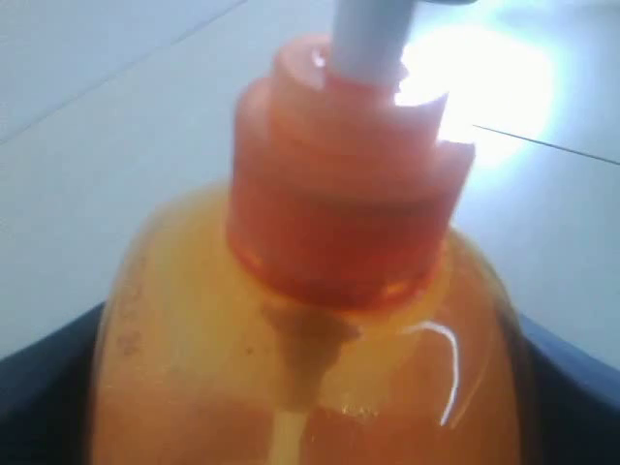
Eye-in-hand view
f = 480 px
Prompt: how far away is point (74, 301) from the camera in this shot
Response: 12.7in.

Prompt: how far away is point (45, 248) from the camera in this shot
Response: 14.0in.

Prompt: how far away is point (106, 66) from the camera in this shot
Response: 20.9in.

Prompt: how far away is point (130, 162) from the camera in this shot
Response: 17.2in.

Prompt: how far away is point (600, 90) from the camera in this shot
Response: 25.4in.

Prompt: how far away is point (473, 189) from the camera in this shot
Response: 17.9in.

